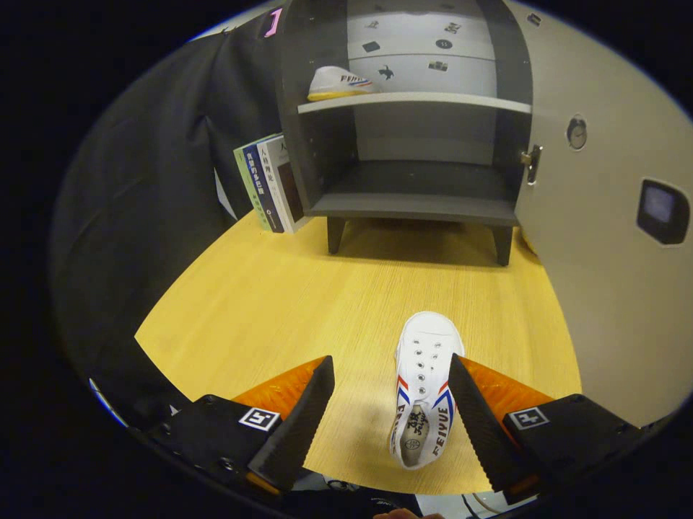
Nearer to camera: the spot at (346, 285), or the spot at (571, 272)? The spot at (571, 272).
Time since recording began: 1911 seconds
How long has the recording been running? The recording has been running for 1911 seconds.
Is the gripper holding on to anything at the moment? No, its fingers are open on either side of a white shoe, and it doesn't appear to be gripping it yet.
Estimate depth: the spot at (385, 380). Approx. 26.1 centimeters.
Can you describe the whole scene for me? A white sneaker with red and blue stripes lies on a light wooden surface between two gripper fingers with orange parts. Behind it stands a dark grey cabinet with its door open and another shoe on a shelf. A few books stand to the left of the cabinet, in front of dark fabric.
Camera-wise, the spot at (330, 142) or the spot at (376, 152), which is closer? The spot at (330, 142).
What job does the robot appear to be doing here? It looks like it is putting shoes away in a small cabinet.
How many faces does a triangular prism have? Five faces
